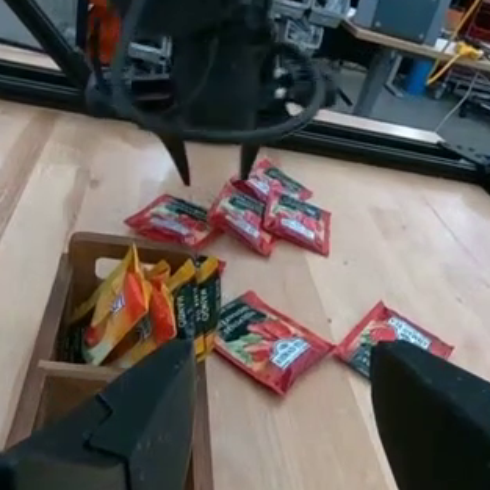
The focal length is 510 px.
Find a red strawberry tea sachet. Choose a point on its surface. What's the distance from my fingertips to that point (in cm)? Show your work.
Where the fingertips would meet: pixel (283, 348), depth ≈ 10.9 cm
Red strawberry tea sachet: pixel (237, 212), depth ≈ 44.9 cm
Ahead = object depth − fingertip depth = 44.9 − 10.9 = 34.0 cm
Right of the fingertips ≈ -0.8 cm
Down from the fingertips ≈ -6.3 cm
Distance = √(ahead² + right² + down²) = √(34.0² + (-0.8)² + (-6.3)²) = 34.6 cm
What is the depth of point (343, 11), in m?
2.009
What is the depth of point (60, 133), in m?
0.511
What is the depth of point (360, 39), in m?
2.178
